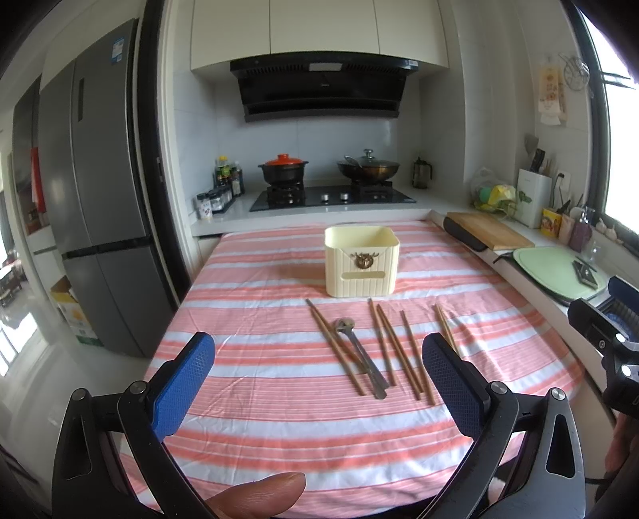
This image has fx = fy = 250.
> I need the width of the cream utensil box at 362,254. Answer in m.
0.156 m
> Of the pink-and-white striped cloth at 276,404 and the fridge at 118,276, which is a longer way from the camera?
the fridge
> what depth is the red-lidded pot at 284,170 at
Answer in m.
1.081 m
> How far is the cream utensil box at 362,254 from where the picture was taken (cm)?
50.0 cm
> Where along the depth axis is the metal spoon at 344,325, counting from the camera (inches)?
18.5 in
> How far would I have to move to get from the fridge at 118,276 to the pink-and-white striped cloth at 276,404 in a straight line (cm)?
111.9 cm
